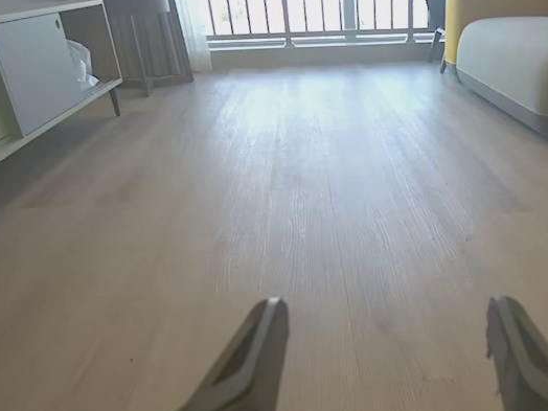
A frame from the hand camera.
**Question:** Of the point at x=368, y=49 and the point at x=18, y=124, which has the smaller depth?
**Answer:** The point at x=18, y=124 is closest.

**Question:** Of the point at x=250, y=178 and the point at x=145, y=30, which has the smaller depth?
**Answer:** The point at x=250, y=178 is closest.

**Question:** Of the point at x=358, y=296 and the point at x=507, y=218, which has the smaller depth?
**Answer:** The point at x=358, y=296 is closest.

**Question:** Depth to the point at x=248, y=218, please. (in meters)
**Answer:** 1.42 metres from the camera.

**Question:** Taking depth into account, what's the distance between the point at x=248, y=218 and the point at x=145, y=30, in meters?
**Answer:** 2.00 metres

